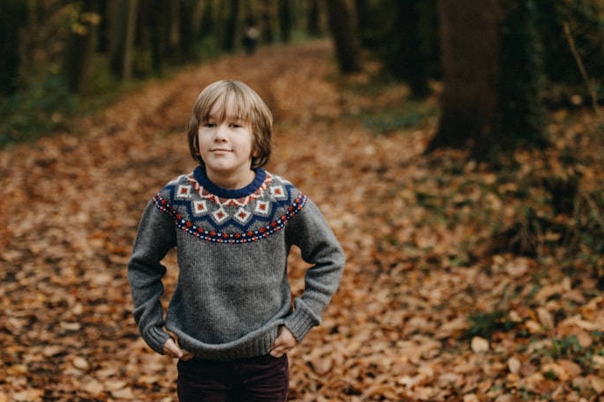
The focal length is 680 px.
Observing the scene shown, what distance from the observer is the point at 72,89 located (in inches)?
634

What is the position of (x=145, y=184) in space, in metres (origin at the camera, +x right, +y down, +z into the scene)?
(-2.39, -0.25, 10.49)

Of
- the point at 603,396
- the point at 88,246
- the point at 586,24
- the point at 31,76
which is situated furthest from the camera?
the point at 31,76

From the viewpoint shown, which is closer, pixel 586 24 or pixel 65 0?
pixel 586 24

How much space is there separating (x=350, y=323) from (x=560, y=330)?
1.82m

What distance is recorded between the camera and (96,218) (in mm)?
8965

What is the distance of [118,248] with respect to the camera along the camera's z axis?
790 cm

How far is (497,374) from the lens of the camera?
479 centimetres

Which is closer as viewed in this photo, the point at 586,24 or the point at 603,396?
the point at 603,396

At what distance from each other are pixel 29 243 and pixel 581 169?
669cm

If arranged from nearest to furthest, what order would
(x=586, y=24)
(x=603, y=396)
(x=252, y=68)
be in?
(x=603, y=396)
(x=586, y=24)
(x=252, y=68)

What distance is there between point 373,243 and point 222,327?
17.2 ft

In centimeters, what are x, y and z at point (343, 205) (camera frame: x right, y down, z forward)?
(56, 6, 920)

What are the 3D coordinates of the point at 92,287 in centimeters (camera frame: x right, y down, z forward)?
(-208, 85, 687)

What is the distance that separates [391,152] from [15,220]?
5.90 metres

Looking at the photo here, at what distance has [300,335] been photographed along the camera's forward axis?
2811mm

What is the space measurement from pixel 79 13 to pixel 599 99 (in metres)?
11.1

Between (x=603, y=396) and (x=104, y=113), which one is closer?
(x=603, y=396)

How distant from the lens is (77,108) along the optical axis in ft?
49.5

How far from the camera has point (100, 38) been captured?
93.0 feet

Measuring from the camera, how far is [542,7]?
10963mm

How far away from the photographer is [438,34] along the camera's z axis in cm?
1488

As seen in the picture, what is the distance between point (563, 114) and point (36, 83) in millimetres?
10682
